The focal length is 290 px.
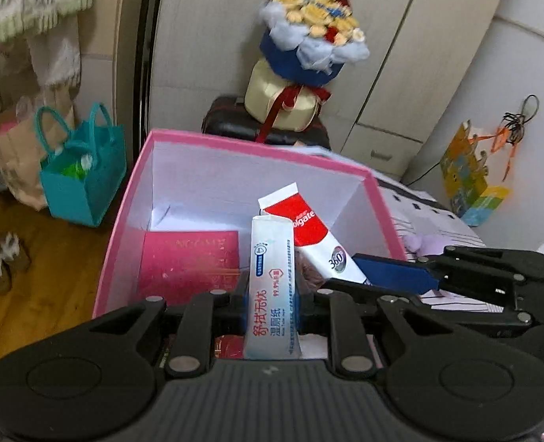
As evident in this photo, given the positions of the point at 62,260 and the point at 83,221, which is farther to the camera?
the point at 62,260

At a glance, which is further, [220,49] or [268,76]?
[220,49]

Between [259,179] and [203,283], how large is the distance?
4.24 inches

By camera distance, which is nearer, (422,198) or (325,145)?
(422,198)

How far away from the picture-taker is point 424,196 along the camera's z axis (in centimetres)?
55.2

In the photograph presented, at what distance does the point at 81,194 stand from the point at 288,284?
75.6 cm

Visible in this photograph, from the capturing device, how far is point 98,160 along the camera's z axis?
72.6 cm

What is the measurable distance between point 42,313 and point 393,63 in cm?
140.5

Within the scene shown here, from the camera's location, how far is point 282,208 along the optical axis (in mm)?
180

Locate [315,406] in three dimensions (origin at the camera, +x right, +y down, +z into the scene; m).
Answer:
(0.008, 0.035, 0.048)

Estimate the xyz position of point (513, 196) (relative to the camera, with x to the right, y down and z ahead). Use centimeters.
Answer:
(69.2, -6.0, 63.1)

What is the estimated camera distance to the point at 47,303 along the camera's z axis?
0.734 metres

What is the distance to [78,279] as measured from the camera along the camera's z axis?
0.829m

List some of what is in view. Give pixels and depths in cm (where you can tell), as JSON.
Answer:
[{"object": "red booklet", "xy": [190, 266]}, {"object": "pink box", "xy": [115, 243], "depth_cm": 15.5}]

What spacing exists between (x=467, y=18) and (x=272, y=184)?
99.8 centimetres

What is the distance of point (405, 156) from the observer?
1.117 meters

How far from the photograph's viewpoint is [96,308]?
124mm

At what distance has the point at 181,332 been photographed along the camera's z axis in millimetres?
75
